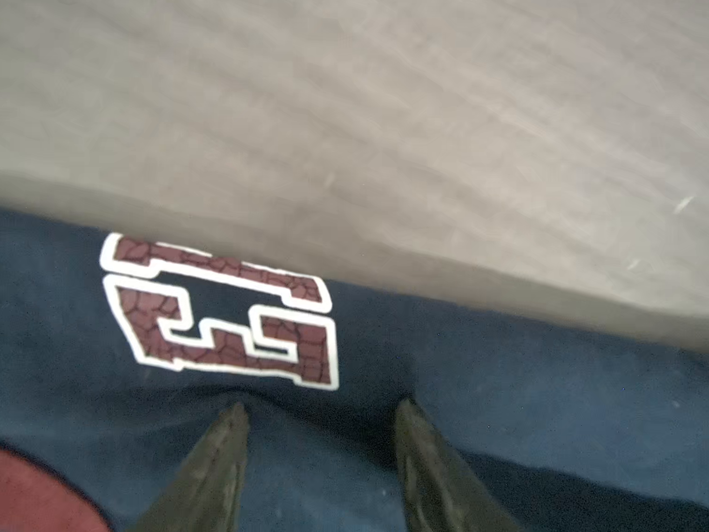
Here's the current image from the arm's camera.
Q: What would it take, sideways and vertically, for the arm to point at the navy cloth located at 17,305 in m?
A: left by 0.081 m / up by 0.035 m
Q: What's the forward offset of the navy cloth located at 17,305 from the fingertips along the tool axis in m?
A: about 0.009 m
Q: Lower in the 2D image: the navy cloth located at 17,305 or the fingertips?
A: the fingertips
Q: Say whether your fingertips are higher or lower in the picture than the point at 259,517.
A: higher
